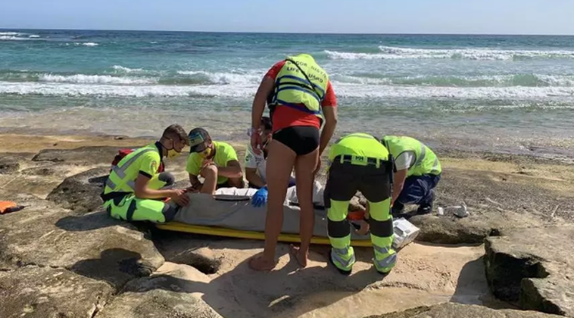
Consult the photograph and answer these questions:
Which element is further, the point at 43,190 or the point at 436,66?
the point at 436,66

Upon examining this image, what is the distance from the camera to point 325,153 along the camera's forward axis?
326 inches

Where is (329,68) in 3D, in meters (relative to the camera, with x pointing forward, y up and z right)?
(23.53, 4.20, 1.99)

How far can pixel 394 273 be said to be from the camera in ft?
12.7

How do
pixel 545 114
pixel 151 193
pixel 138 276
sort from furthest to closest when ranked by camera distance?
pixel 545 114
pixel 151 193
pixel 138 276

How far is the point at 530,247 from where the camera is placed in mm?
3805

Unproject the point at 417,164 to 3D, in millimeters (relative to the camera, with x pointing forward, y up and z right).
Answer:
(4844, -54, 1248)

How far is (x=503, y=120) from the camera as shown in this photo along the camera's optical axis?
11.5m

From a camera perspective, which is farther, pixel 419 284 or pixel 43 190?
pixel 43 190

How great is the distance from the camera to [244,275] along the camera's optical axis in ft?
12.3

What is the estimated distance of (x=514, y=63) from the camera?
1059 inches

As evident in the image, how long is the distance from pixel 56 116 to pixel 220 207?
878 centimetres

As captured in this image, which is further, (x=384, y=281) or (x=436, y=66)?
(x=436, y=66)

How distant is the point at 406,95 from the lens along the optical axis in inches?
609

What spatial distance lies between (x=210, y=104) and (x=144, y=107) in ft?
5.63

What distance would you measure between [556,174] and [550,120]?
16.7 feet

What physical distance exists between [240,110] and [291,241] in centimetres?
854

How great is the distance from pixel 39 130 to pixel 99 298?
8199 millimetres

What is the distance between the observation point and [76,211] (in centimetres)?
478

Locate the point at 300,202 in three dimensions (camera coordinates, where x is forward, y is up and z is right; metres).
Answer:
(3.78, -0.32, 0.10)

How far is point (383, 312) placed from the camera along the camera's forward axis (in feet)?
11.0

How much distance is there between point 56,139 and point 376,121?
6553 mm

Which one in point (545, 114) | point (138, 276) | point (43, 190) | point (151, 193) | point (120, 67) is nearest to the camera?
point (138, 276)
